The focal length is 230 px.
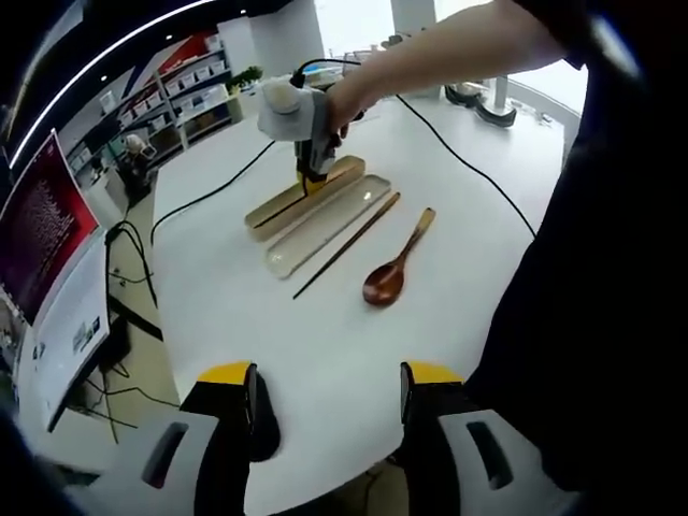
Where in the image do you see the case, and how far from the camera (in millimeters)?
[306,194], 358 millimeters

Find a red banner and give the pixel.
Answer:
[38, 231]

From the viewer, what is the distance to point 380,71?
0.20m

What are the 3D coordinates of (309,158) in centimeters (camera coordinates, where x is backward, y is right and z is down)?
(-32.3, -4.4, -15.5)

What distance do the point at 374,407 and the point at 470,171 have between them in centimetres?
45.1

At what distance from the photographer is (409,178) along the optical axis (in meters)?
0.39

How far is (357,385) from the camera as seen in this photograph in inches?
7.69

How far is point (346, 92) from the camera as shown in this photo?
0.22 metres

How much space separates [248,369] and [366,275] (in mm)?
198

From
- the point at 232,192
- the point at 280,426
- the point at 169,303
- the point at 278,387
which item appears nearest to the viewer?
the point at 280,426

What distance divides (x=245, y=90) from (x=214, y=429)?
127.94 inches

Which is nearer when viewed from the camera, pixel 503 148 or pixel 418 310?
pixel 418 310

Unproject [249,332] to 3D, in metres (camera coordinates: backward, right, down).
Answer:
(-0.243, -0.103, 0.086)

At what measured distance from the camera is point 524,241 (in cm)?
26.5

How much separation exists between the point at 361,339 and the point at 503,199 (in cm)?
35.6

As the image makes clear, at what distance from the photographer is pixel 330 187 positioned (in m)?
0.37

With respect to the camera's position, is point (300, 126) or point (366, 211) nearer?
point (300, 126)

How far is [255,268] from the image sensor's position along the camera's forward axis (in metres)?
0.30

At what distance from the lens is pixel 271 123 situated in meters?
0.22
